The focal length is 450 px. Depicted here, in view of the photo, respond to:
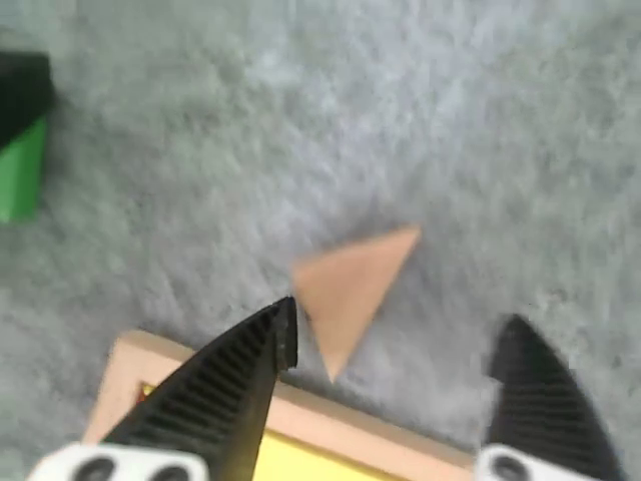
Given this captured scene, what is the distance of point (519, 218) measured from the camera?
12.4cm

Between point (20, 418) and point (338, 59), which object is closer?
point (338, 59)

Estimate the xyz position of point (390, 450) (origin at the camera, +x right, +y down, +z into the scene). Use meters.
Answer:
(0.021, 0.062, 0.131)

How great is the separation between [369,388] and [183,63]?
104mm

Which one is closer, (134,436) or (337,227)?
(134,436)

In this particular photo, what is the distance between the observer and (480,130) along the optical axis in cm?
11.9

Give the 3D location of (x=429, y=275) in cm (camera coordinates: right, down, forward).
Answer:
(3.2, 1.1, 12.8)

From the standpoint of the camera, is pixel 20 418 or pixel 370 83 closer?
pixel 370 83

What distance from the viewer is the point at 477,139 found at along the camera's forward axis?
4.70 inches

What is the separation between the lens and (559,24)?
0.11 m

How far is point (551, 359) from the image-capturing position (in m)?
0.10

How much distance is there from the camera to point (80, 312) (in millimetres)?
130

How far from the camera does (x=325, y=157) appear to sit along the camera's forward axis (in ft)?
0.40

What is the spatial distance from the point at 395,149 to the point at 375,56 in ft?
0.08

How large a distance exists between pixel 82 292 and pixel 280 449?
0.07 meters

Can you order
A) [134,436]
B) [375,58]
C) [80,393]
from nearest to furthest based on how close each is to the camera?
[134,436] → [375,58] → [80,393]

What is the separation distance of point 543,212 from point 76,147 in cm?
12.6

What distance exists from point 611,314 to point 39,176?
0.532 feet

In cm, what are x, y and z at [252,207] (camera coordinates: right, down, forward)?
(-1.7, -0.7, 12.4)

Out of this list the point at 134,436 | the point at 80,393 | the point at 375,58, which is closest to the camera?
the point at 134,436

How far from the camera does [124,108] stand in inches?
4.64

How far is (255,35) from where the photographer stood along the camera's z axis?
0.11 meters

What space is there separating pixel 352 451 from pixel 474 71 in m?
0.11
